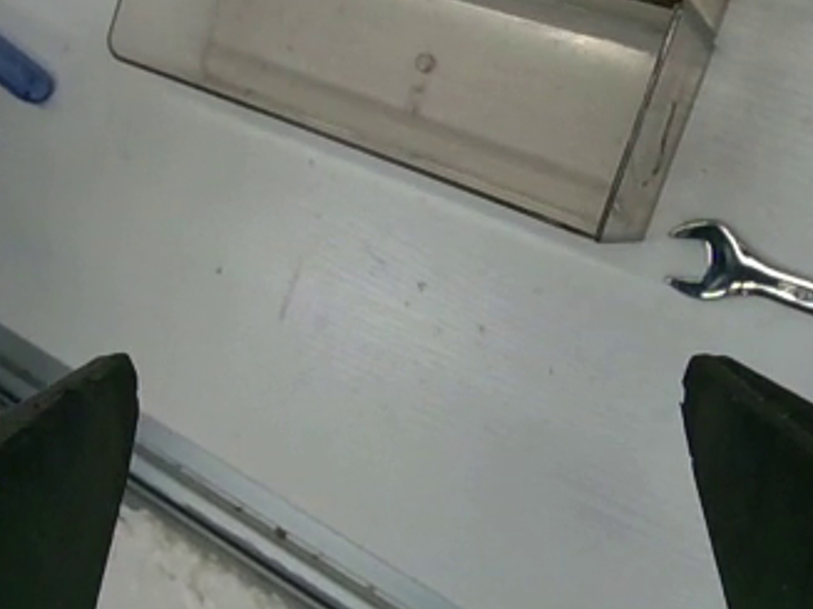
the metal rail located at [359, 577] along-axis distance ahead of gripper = 3.2 inches
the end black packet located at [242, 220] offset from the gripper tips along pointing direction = not in frame
